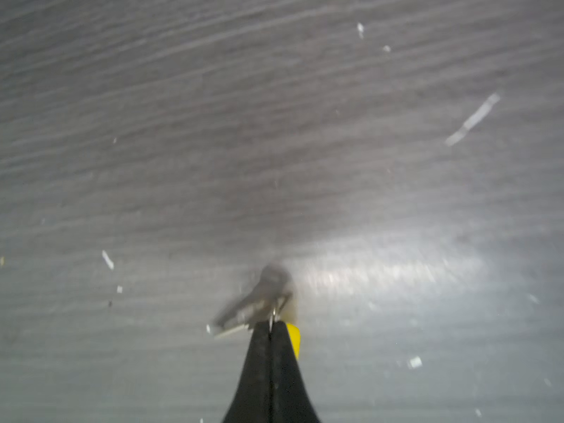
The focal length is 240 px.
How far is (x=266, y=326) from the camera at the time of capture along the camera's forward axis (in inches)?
3.48

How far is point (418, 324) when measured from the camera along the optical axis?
12.9 centimetres

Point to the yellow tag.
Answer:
(294, 338)

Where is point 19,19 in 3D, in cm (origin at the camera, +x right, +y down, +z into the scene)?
(-11.7, -8.0, 9.5)

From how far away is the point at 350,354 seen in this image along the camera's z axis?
0.449 ft

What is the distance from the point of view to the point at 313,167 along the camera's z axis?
108 mm

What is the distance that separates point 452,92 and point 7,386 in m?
0.320

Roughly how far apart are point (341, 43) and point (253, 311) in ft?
0.418

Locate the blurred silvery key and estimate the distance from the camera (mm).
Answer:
[251,304], 131 mm

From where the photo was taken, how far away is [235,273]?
0.126m

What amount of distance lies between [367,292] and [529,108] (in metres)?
0.097

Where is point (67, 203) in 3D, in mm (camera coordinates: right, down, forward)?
(-115, -4, 120)

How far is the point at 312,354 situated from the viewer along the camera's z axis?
0.139 meters

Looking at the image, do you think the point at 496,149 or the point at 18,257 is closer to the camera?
the point at 496,149

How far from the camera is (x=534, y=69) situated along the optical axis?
0.093 metres

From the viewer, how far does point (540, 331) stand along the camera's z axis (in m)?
0.126

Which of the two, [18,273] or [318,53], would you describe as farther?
[18,273]

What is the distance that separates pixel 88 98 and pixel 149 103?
3.0cm
